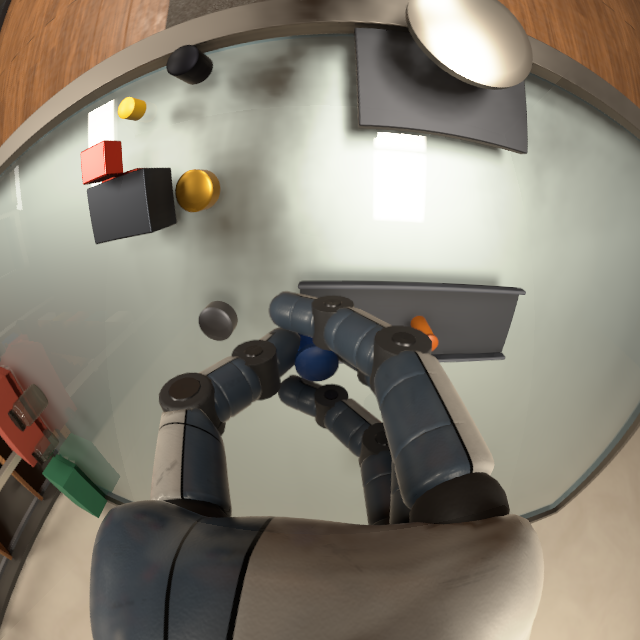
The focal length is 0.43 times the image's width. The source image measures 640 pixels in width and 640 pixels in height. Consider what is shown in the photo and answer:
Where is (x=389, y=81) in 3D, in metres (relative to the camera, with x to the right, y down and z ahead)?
(0.062, -0.213, 0.173)

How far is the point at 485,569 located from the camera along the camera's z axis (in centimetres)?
1.9

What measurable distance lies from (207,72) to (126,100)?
3.67 inches

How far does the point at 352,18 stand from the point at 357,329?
10.83 inches

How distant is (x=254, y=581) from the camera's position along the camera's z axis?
0.063 feet

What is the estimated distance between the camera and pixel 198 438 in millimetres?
70

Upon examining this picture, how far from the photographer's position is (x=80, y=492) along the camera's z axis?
667 millimetres

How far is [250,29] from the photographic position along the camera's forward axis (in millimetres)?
141

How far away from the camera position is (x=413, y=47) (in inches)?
5.94

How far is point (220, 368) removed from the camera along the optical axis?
0.100m

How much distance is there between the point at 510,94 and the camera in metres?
0.158

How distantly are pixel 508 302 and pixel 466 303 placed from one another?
6.0cm

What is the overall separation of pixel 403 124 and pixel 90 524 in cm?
175.8

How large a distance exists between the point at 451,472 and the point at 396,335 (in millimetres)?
45

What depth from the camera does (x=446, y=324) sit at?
290 mm

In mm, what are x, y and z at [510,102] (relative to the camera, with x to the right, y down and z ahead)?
(190, -217, 162)

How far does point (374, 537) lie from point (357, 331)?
63mm

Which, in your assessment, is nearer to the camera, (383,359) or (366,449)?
(383,359)

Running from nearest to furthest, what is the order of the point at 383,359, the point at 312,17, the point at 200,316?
the point at 383,359 → the point at 312,17 → the point at 200,316

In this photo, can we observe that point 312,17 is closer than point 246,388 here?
No

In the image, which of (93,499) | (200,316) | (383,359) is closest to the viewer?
(383,359)

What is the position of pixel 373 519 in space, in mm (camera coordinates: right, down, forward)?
(18, 65, 72)
